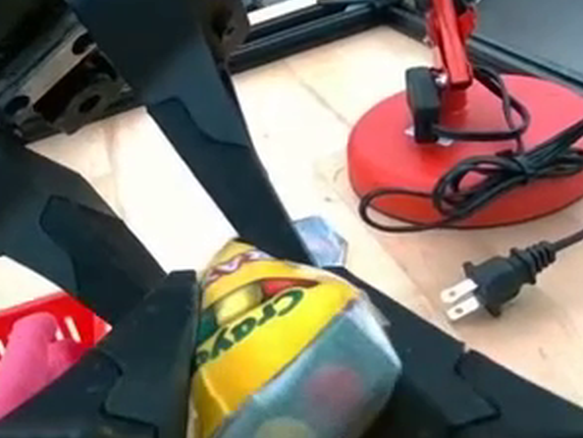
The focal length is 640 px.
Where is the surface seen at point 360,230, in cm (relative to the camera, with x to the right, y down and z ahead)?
(3.8, 0.6, 38.0)

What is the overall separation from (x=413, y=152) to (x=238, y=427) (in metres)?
0.331

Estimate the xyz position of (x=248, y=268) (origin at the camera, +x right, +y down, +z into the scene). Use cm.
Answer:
(-0.7, 0.7, 9.2)

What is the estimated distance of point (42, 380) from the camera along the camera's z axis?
0.773ft

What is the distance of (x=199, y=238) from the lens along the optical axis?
1.324 feet

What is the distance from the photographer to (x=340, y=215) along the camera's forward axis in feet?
1.301

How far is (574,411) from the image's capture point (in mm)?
67

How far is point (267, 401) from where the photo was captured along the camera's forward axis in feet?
0.221

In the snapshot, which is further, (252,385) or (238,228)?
(238,228)

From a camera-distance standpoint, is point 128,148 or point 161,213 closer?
point 161,213

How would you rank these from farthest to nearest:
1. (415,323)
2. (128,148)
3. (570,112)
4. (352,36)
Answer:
1. (352,36)
2. (128,148)
3. (570,112)
4. (415,323)

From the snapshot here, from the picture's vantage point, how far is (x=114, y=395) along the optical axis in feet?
0.204

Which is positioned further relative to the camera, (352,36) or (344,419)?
(352,36)

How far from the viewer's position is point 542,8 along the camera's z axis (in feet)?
9.181

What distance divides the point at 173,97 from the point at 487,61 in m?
0.444

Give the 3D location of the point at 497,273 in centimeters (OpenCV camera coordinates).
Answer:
(8.9, 2.4, 30.0)

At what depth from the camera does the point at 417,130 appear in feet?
1.232

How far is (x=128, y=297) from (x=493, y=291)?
21.8cm

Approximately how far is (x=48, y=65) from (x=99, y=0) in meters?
0.031

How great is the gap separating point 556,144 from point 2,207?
297mm

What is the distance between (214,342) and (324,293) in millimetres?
15

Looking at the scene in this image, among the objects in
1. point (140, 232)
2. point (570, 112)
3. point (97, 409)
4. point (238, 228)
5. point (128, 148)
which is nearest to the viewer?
point (97, 409)

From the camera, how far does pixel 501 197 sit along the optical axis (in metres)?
0.346
